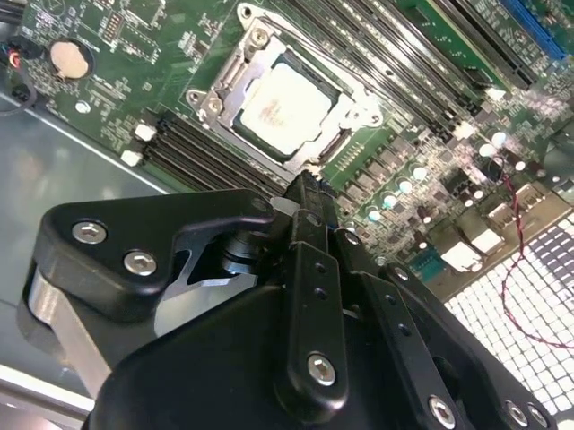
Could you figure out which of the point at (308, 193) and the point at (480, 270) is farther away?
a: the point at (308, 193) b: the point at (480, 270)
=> b
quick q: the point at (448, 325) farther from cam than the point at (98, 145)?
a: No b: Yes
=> a
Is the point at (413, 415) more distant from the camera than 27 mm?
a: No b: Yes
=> b
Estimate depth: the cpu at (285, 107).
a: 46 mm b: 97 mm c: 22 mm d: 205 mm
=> d
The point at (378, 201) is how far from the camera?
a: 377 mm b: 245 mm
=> b
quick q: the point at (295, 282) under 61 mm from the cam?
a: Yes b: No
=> b
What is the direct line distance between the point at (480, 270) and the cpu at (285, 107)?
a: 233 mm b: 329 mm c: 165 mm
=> c
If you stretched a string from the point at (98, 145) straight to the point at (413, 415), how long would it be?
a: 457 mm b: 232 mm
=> b
